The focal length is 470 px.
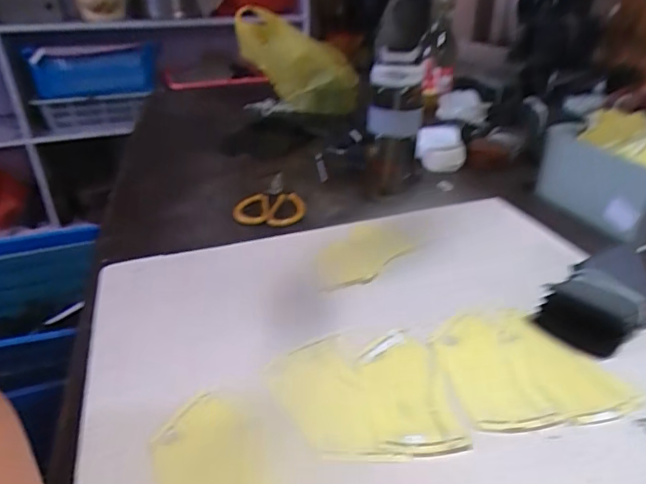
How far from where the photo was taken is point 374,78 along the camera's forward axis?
25.34 inches

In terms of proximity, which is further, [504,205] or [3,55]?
[3,55]

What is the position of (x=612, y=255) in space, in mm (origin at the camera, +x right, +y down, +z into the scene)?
(308, 14, 501)

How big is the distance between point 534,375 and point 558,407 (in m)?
0.03

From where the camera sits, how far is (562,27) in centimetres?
106.8

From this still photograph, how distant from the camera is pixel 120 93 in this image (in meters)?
1.85

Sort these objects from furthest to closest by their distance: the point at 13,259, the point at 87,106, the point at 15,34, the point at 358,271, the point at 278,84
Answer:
the point at 87,106
the point at 15,34
the point at 13,259
the point at 278,84
the point at 358,271

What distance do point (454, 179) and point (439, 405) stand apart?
533 millimetres

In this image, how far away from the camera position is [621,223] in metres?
0.63

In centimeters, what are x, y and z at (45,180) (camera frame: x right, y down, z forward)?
(-114.9, -25.4, 195.0)

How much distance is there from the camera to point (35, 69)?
68.88 inches

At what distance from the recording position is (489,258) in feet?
1.97

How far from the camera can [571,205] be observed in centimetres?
69.6

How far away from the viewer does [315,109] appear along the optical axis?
119.1cm

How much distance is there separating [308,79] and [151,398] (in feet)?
2.74

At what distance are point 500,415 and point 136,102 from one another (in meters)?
1.80

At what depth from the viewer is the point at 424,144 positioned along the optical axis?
0.89 metres

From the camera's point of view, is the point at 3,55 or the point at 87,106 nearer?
the point at 3,55

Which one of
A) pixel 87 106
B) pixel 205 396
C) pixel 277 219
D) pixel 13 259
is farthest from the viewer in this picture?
pixel 87 106

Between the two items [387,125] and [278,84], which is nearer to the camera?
[387,125]

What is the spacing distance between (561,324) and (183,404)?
36.2cm

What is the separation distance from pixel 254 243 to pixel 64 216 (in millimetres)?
1717

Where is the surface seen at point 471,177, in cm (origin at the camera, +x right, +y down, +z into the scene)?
(26.5, -11.5, 84.4)
